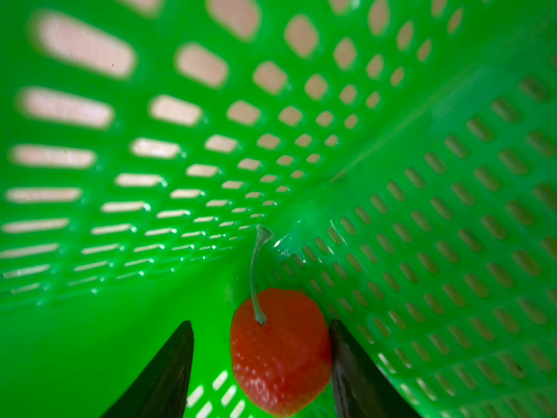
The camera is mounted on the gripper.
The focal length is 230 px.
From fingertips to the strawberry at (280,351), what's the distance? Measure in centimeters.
Measured at the fingertips, my distance to the strawberry at (280,351) is 1.3 cm.

